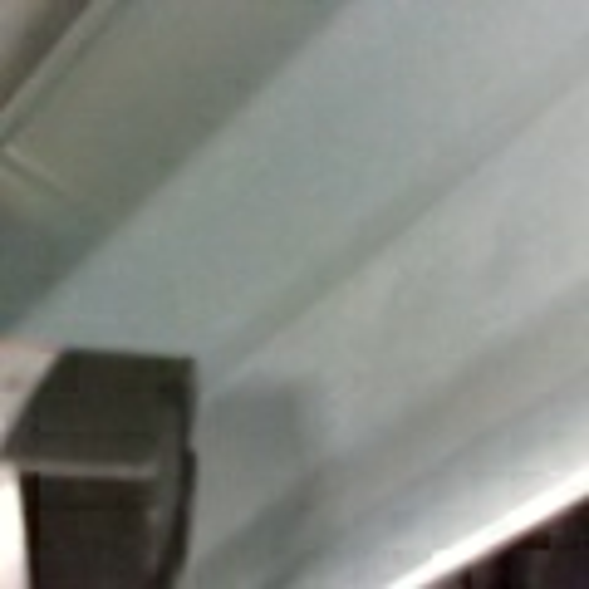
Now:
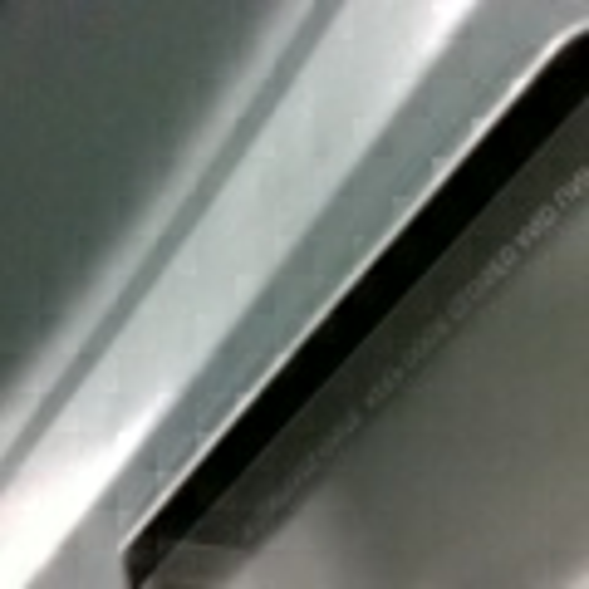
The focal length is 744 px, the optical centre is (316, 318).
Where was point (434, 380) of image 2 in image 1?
out of view
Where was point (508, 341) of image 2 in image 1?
out of view
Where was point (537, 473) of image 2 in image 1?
out of view
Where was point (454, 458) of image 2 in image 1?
out of view
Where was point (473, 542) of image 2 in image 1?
out of view
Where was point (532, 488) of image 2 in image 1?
out of view
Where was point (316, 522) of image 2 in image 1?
out of view
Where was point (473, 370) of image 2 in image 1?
out of view
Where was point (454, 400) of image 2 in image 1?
out of view
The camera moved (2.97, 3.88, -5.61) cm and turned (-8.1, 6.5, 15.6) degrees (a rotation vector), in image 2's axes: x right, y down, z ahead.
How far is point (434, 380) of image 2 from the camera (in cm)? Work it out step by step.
Same point in image 1: out of view, so can't triangulate
Depth ≈ 17.8 cm
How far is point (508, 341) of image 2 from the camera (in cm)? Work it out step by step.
Same point in image 1: out of view, so can't triangulate
Depth ≈ 16.7 cm
